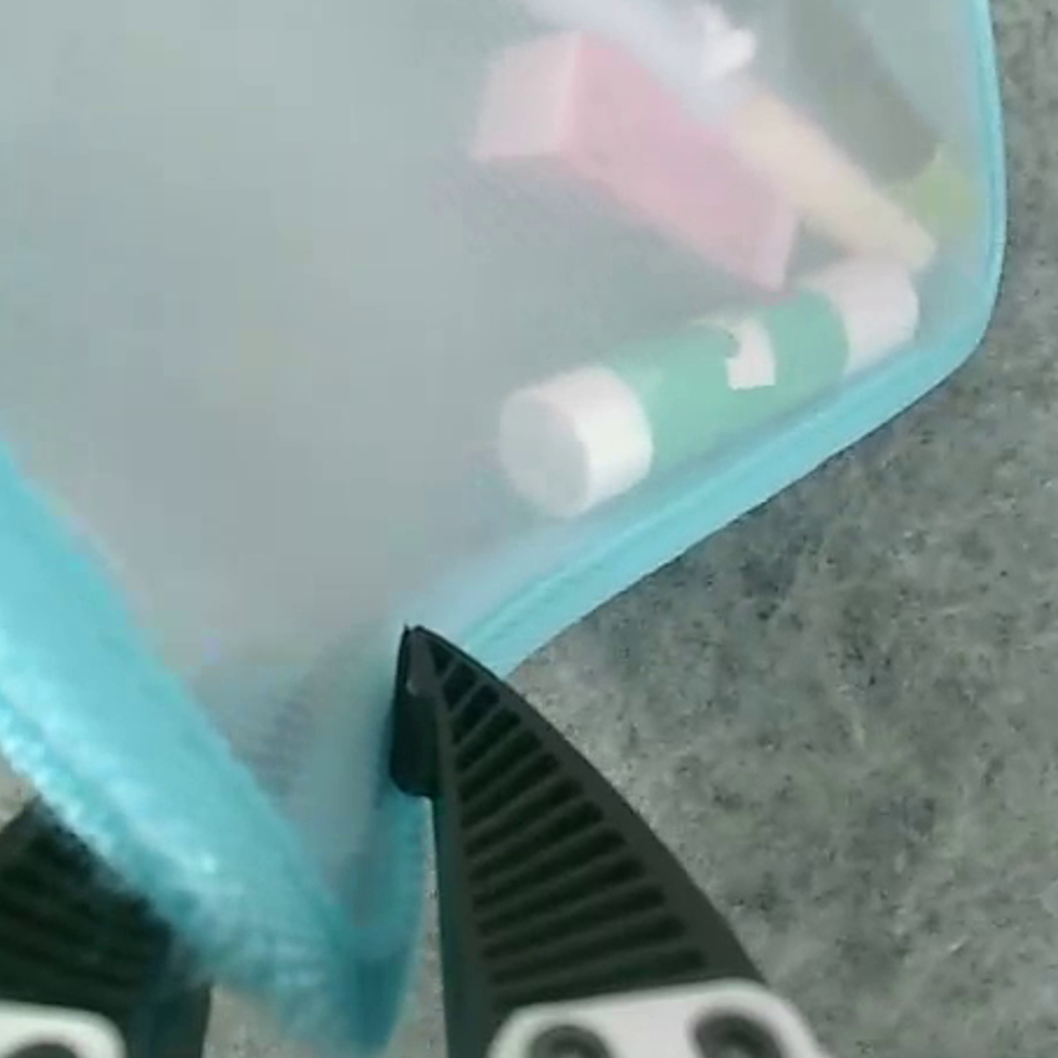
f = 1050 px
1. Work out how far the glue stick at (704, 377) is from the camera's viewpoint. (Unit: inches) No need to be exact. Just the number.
7
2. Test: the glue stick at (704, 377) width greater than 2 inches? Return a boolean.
false
